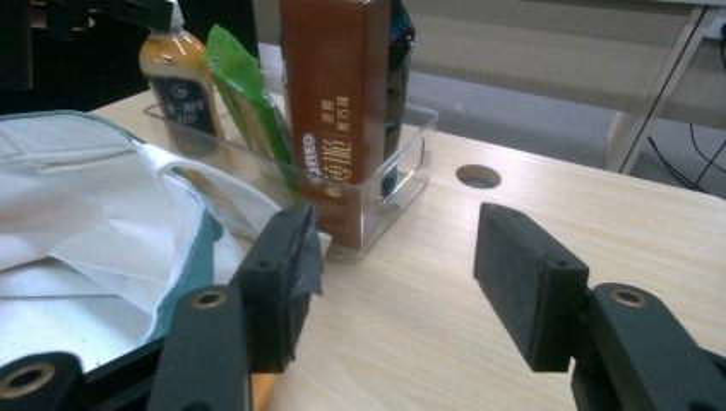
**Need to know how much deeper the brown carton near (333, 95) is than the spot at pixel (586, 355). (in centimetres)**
Seen from the camera, the brown carton near (333, 95) lies further off than the spot at pixel (586, 355) by about 16.9 cm.

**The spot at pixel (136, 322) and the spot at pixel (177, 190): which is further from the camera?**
For the spot at pixel (136, 322) versus the spot at pixel (177, 190), the deeper object is the spot at pixel (136, 322).

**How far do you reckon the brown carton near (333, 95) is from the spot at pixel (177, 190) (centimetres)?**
A straight line from the brown carton near (333, 95) to the spot at pixel (177, 190) would be 11.9 cm long.

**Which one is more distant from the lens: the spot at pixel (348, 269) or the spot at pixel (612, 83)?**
Comparing how far the spot at pixel (348, 269) and the spot at pixel (612, 83) are from the camera, the farther is the spot at pixel (612, 83).

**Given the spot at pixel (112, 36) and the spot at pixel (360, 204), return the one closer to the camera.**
In the depth comparison of the spot at pixel (112, 36) and the spot at pixel (360, 204), the closer one is the spot at pixel (360, 204).

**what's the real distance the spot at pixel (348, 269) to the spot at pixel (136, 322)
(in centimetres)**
The 3D distance between the spot at pixel (348, 269) and the spot at pixel (136, 322) comes to 15.6 cm.

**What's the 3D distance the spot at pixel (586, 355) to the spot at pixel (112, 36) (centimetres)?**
distance from the spot at pixel (586, 355) to the spot at pixel (112, 36) is roughly 152.5 cm

